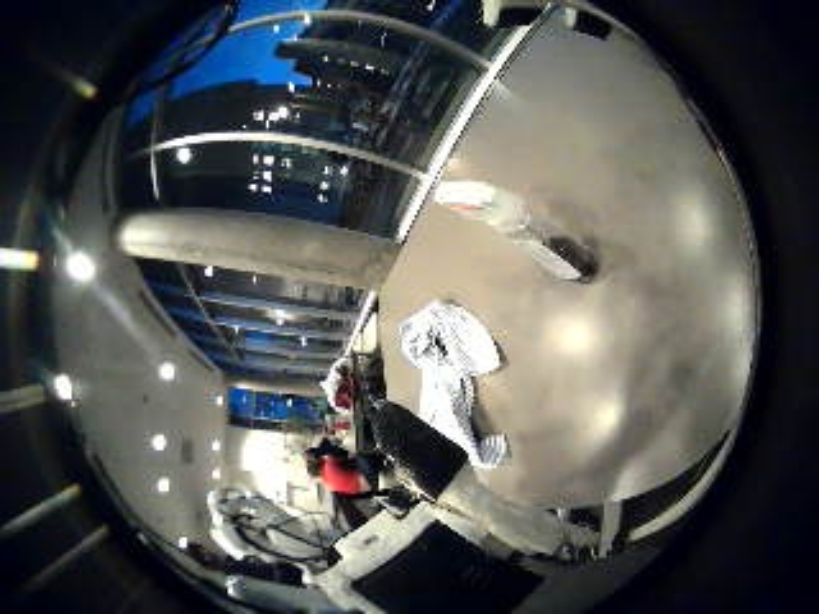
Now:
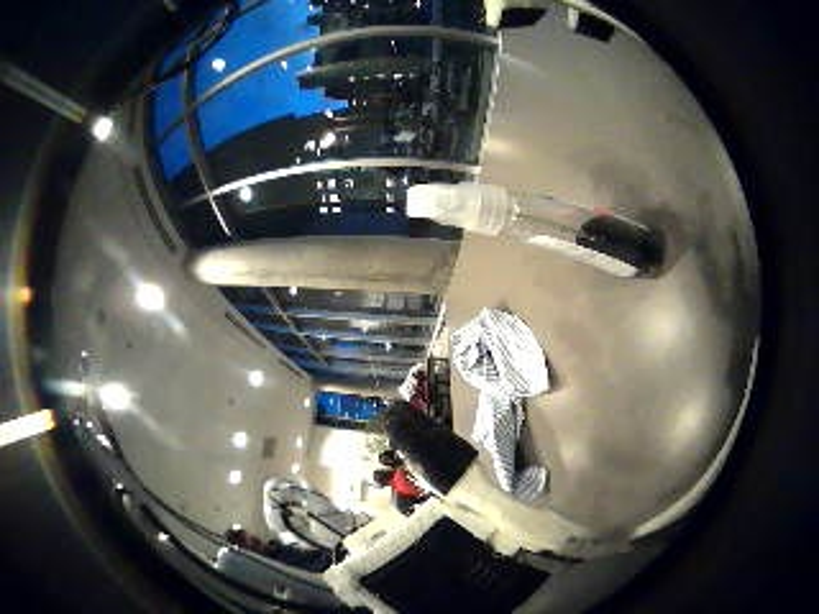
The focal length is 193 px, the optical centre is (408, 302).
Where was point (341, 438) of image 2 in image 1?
[258, 440]
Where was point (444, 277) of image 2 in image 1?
[374, 273]
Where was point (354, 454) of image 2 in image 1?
[273, 456]
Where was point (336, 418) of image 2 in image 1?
[250, 418]
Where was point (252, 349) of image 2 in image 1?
[161, 337]
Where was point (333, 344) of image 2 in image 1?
[247, 335]
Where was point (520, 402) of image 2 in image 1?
[470, 381]
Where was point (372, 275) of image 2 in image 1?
[301, 262]
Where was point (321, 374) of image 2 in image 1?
[233, 369]
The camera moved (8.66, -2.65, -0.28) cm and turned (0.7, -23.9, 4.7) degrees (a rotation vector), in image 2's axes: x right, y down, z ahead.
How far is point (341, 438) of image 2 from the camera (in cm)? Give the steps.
In image 1: (258, 440)
Lens distortion: too large to triangulate
Depth by eye: about 536.7 cm
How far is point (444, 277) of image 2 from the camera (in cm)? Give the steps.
In image 1: (374, 273)
Lens distortion: small
Without the rotation = (374, 273) rotated by (-0.7, 23.9, -4.7) degrees = (453, 275)
Disparity in x = 453 - 444 = 9 px, too small to triangulate
Depth by eye: about 190.7 cm
